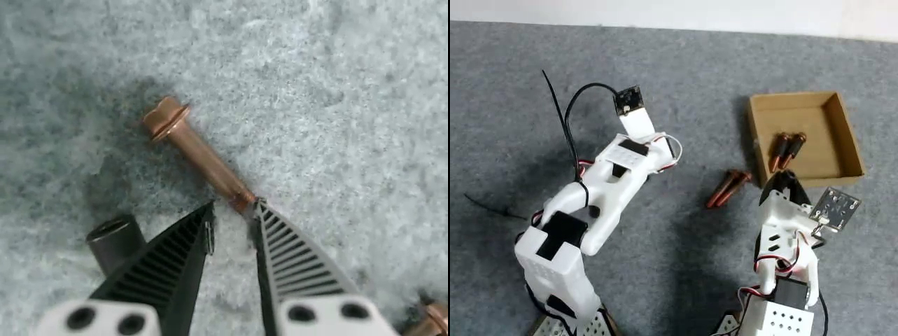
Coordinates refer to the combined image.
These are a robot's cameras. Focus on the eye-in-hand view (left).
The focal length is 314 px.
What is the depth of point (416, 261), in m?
0.170
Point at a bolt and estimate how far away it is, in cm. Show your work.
Location: (199, 157)
Edges: (157, 105), (235, 209)
Span in the image = √((235 − 157)² + (209 − 105)²) = 130 px
Physical span ≈ 5.5 cm
Depth = focal length × physical span / span in the image = 314 × 5.5 / 130 = 13.3 cm
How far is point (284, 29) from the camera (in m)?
0.145
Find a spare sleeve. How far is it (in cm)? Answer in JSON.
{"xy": [115, 241], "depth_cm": 11.9}
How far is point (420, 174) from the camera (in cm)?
16.8
